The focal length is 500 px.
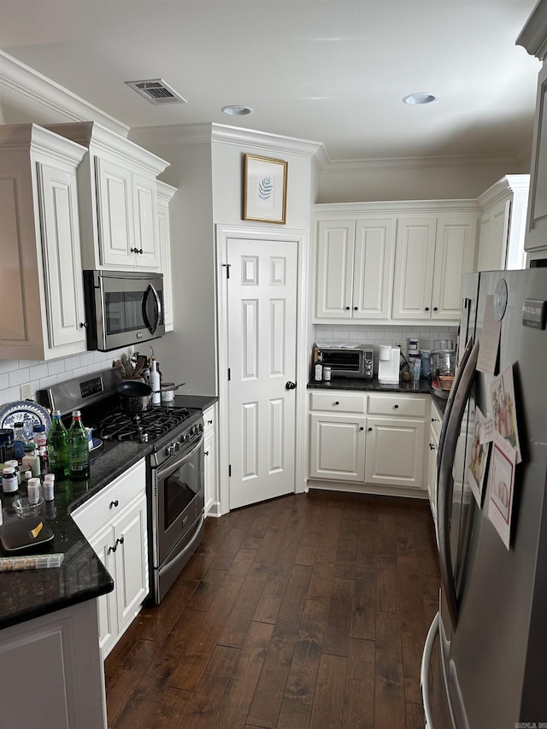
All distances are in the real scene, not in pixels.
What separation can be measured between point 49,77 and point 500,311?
255 centimetres

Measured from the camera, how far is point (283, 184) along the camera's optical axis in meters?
3.66

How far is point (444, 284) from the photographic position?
4.05 metres

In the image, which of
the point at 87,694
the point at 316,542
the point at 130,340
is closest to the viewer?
the point at 87,694

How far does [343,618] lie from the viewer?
2656mm

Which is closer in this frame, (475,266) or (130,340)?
(130,340)

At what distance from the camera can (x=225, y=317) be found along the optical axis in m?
3.61

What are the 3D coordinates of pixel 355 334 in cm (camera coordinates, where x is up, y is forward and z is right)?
(27, 453, 74)

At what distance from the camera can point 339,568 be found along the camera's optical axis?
311 cm

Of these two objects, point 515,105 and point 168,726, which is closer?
point 168,726

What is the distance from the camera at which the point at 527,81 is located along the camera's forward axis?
254 centimetres

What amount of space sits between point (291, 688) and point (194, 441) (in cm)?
142

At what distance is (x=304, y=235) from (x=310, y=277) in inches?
16.1

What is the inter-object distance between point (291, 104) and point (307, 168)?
34.7 inches

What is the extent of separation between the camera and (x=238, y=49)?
223cm

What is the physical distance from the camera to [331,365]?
4332 millimetres

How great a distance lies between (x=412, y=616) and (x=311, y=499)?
1.52m

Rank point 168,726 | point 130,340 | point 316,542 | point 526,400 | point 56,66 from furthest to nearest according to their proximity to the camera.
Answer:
1. point 316,542
2. point 130,340
3. point 56,66
4. point 168,726
5. point 526,400

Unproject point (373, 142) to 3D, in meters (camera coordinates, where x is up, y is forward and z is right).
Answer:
(1.66, 3.73, 0.74)

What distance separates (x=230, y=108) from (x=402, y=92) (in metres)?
1.01

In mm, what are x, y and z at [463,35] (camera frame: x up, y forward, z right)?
(1358, 2066, 785)

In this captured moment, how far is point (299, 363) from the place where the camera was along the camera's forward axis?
402cm
